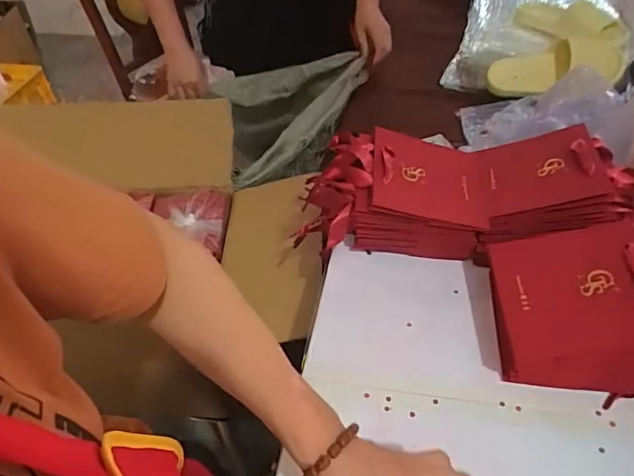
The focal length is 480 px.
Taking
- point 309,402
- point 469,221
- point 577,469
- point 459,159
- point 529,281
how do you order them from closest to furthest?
point 309,402 < point 577,469 < point 529,281 < point 469,221 < point 459,159

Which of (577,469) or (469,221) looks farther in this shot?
(469,221)

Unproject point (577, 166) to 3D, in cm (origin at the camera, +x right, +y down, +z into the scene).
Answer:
(30.8, -8.4, 57.5)

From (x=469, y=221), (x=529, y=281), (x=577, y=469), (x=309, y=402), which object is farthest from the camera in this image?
(x=469, y=221)

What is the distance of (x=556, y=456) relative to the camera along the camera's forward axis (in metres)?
0.45

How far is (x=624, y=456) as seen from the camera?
17.57 inches

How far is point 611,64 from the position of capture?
1041 mm

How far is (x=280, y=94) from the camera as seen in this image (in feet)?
3.91

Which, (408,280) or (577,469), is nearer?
(577,469)

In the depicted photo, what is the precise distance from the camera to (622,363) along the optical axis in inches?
17.43

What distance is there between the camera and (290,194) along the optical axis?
96.3 cm

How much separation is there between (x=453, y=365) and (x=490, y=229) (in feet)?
0.55

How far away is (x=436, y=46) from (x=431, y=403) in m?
0.99

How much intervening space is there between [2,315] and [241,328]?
0.581 ft

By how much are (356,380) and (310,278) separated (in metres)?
0.28

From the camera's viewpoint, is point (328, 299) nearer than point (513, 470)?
No

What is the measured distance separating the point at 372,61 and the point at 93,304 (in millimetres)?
1014

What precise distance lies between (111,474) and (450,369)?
39.4cm

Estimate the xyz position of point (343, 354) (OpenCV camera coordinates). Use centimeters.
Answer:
(2.9, 12.7, 53.1)

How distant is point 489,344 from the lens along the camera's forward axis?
56.1 centimetres

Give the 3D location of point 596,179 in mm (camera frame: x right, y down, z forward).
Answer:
(310, -65, 540)

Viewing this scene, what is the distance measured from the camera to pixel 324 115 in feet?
3.38

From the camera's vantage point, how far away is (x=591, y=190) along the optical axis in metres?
0.54
